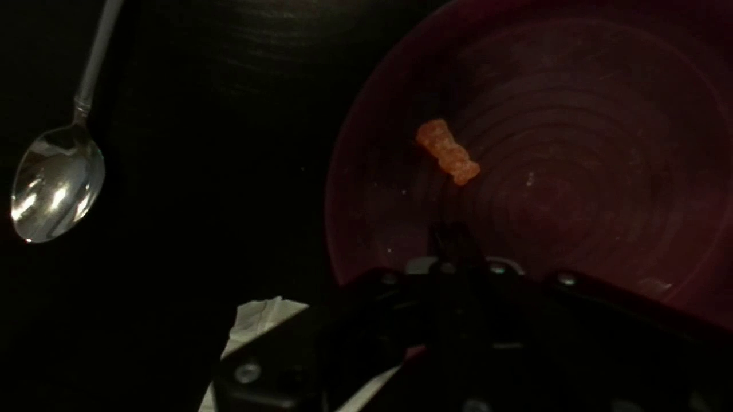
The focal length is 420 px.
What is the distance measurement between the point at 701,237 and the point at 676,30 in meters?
0.087

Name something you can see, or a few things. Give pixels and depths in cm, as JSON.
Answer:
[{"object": "orange candy", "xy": [448, 151], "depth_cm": 17.7}, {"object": "purple bowl", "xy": [572, 115], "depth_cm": 17.1}]

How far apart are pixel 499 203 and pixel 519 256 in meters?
0.028

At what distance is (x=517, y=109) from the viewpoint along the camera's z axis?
172 mm

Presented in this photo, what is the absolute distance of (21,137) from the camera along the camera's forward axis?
0.198m

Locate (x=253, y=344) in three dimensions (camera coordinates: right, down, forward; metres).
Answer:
(-0.026, 0.030, 0.093)

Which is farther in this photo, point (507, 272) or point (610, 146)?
point (610, 146)

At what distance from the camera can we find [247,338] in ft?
0.729

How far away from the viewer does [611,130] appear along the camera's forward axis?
172 millimetres

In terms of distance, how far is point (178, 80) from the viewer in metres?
0.182

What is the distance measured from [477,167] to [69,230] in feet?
0.669

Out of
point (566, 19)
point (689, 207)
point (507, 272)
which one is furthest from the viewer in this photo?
point (689, 207)

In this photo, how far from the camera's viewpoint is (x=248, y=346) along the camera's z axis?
9.3cm

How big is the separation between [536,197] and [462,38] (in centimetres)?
7.5

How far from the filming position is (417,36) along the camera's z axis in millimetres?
163

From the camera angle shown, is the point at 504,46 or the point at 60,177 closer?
the point at 504,46

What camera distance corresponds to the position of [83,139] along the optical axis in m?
0.189

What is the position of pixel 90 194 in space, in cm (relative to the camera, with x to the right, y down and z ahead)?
(-12.9, -0.6, 19.4)
